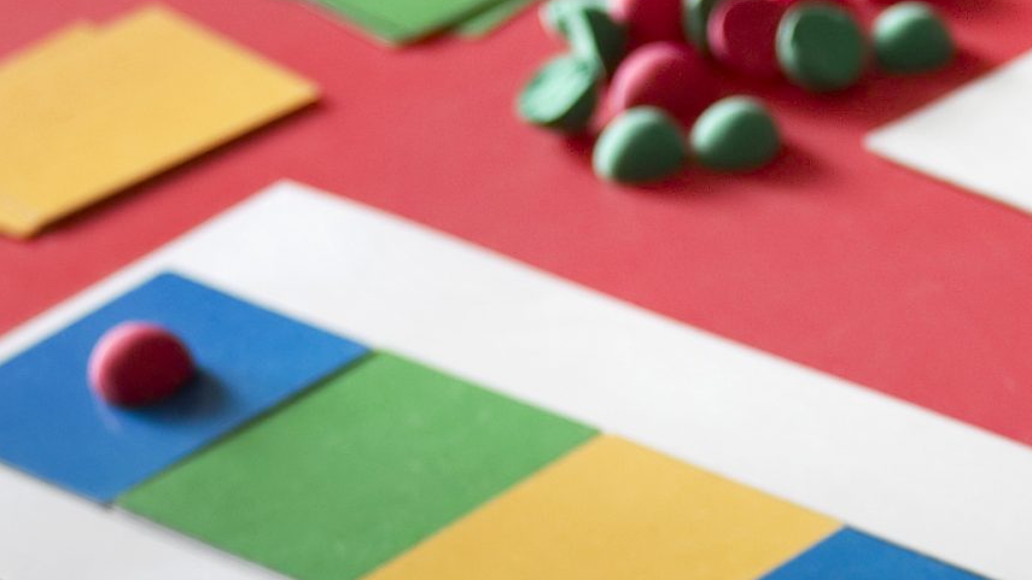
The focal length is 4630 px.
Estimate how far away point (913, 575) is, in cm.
78.6
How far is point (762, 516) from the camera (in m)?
0.808
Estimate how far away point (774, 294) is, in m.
0.868
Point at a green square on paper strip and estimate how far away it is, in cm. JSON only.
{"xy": [359, 467], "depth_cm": 84.0}
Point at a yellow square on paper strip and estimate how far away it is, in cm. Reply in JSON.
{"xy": [587, 563], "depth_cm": 80.4}
